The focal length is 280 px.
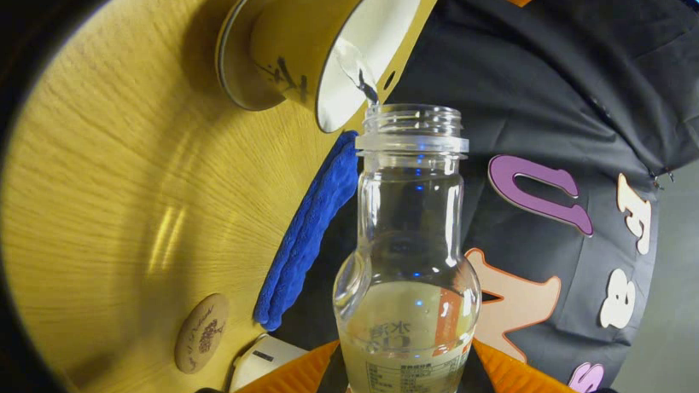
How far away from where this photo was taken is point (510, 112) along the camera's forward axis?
71.7 cm

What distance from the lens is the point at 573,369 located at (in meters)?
0.457

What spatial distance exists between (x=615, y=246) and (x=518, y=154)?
1.775 feet

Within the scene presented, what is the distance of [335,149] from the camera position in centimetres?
45.5

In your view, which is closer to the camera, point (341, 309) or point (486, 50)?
point (341, 309)

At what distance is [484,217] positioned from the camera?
0.615 meters

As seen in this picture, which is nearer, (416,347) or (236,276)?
(416,347)

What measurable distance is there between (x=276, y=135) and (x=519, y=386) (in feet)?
0.846

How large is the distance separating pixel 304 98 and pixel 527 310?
2.401 feet

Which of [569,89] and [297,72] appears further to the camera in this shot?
[569,89]

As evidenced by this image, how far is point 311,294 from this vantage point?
56.4 centimetres

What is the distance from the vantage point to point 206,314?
7.65 inches

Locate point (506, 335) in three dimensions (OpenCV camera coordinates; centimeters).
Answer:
(37.4, 39.0, 51.2)

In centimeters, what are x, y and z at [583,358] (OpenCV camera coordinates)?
(70.5, 57.5, 46.8)

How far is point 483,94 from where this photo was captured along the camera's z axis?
726 mm

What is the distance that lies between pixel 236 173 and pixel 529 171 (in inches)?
29.60

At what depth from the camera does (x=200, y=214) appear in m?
0.168

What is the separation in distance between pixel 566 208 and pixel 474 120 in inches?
15.78

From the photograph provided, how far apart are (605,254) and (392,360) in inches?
38.05

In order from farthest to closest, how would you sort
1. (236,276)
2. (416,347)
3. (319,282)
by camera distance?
(319,282)
(236,276)
(416,347)

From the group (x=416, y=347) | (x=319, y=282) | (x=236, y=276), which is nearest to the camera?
(x=416, y=347)

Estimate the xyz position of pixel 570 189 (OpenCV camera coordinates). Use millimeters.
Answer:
(662, -44, 635)

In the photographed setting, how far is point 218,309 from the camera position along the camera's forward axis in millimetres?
219
